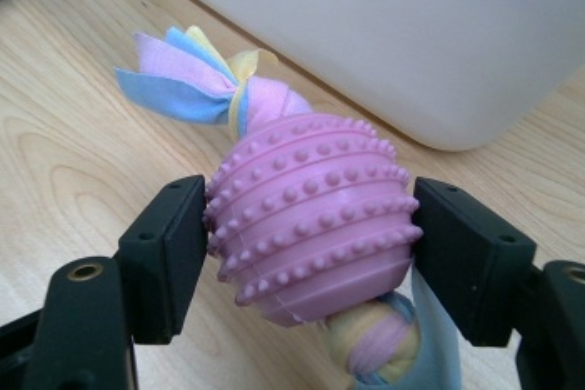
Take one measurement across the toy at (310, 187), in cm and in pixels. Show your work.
Actual size ≈ 5.2 cm
Endpoints: (210, 239), (391, 146)
Size in the image = √((391 − 210)² + (239 − 146)²) = 203 px
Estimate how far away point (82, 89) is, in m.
0.203
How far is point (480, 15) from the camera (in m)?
0.125
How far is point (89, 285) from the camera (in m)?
0.064
